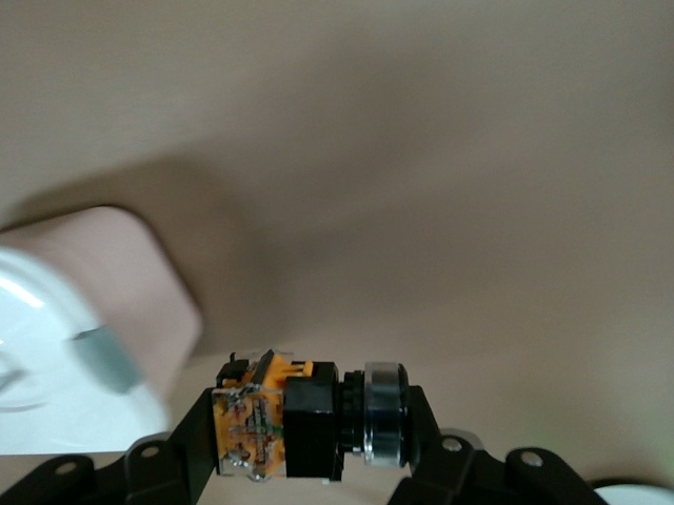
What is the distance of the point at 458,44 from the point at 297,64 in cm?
12.7

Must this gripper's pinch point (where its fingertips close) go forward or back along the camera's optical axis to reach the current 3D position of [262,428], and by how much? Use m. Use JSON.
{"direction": "back", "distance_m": 0.027}

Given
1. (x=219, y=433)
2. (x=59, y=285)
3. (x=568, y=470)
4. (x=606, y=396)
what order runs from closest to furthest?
(x=568, y=470)
(x=219, y=433)
(x=59, y=285)
(x=606, y=396)

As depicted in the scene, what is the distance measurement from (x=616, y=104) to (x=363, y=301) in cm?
28.4

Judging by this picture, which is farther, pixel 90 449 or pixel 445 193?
pixel 90 449

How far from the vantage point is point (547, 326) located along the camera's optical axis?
0.42 meters

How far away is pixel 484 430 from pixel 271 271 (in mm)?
344

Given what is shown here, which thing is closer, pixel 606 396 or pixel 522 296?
pixel 522 296

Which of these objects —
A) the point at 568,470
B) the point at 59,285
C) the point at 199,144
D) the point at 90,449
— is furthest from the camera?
the point at 90,449

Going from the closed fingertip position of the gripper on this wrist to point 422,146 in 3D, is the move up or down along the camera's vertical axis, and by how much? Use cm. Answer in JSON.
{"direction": "up", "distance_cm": 15.1}

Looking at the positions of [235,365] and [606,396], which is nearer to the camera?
[235,365]

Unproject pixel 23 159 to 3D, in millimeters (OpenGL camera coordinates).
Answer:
(-336, 101, -429)

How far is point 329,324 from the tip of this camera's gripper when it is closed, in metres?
0.31

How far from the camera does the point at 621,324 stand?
40.3 cm

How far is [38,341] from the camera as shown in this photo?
0.33 metres

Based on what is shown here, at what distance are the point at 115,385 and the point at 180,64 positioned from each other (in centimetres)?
27.9

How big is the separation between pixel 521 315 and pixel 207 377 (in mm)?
416

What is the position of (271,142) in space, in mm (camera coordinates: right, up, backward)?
(-62, 102, -370)

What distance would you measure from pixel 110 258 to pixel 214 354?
0.21 m

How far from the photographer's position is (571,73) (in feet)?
0.98

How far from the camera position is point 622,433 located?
481 millimetres

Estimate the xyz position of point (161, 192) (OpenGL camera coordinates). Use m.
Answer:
(-0.184, 0.064, -0.420)

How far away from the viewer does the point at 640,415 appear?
46.1cm

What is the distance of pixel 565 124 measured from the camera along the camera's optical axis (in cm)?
31.8

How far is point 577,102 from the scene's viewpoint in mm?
308

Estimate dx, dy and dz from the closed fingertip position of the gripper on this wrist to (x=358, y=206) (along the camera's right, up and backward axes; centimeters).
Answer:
(2.9, 10.5, -22.4)

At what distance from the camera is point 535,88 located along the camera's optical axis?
1.013ft
